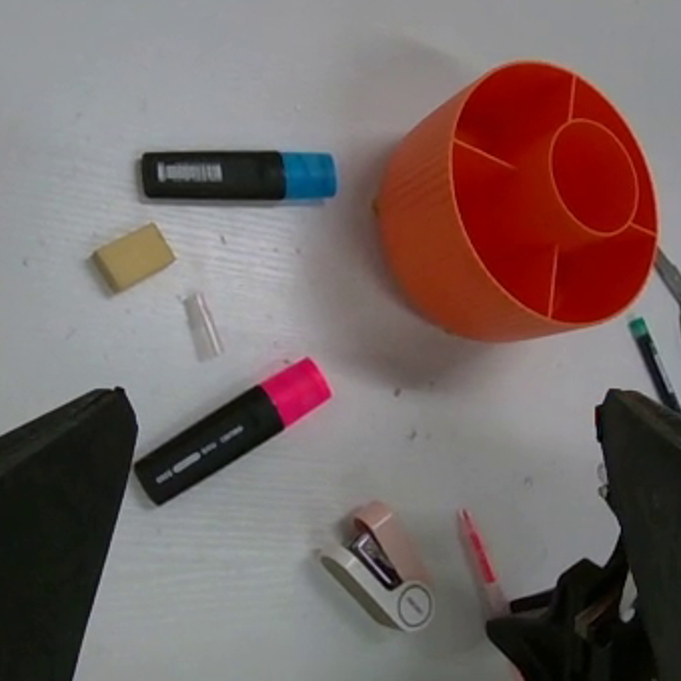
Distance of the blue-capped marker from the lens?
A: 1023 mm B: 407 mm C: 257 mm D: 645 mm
B
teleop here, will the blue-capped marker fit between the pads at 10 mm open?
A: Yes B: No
B
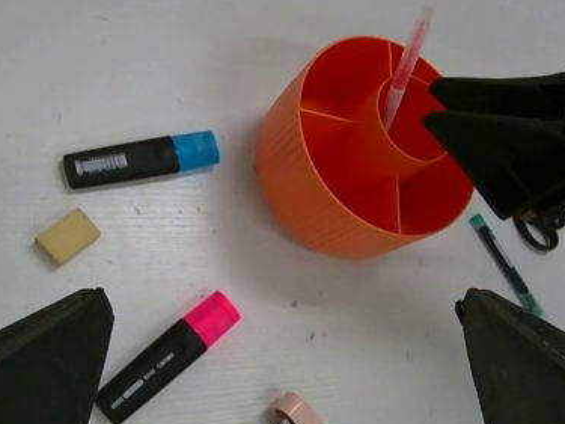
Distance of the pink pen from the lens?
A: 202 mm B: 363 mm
B
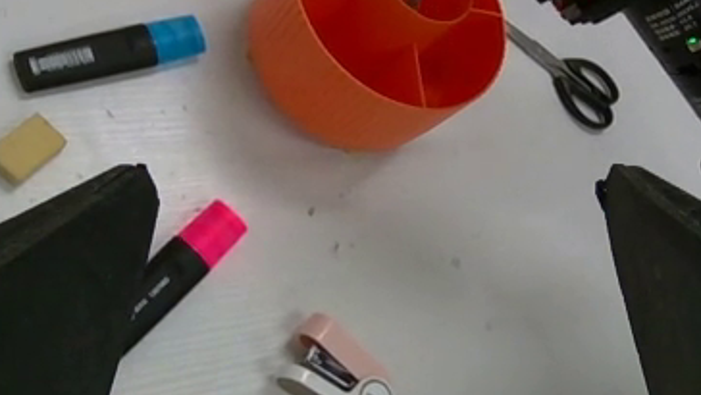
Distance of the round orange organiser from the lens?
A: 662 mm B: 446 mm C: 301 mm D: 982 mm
B
